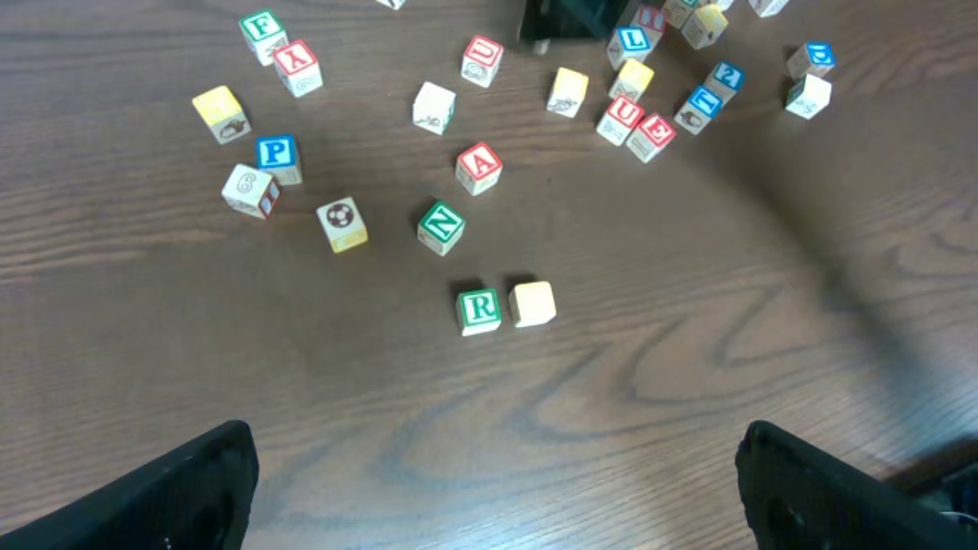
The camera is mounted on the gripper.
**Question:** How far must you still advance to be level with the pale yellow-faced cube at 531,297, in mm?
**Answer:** About 286mm

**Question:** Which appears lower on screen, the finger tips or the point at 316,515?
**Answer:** The point at 316,515

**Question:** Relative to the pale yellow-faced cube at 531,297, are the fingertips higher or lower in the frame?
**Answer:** Lower

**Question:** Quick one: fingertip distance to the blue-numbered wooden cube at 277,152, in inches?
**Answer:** About 14.9in

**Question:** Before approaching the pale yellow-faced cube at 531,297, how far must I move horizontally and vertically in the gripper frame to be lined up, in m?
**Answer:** Right: 0.031m and down: 0.122m

